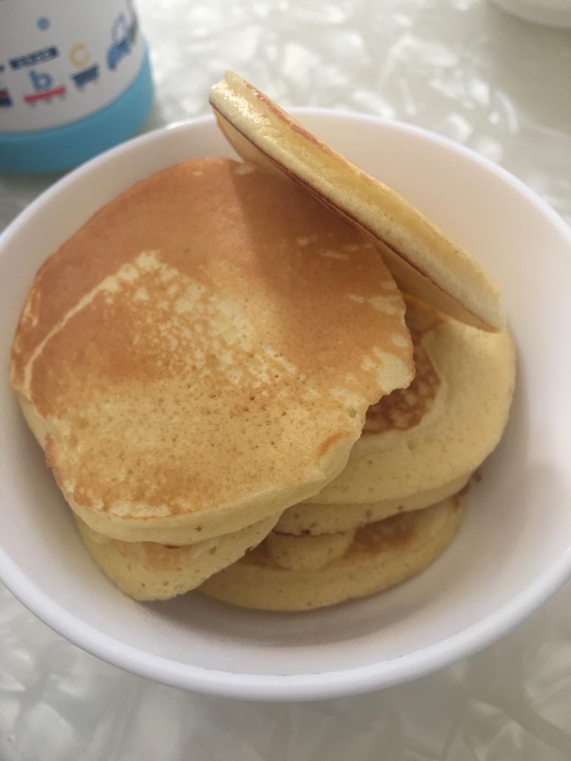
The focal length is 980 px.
open gripper how much for the leaning pancake at <206, 354>? A rough figure will do. Write numbers in words. -> nine centimetres
How far back from the lens is the leaning pancake at <206, 354>? A rough figure will do. Write numbers in words. -> twenty-three centimetres
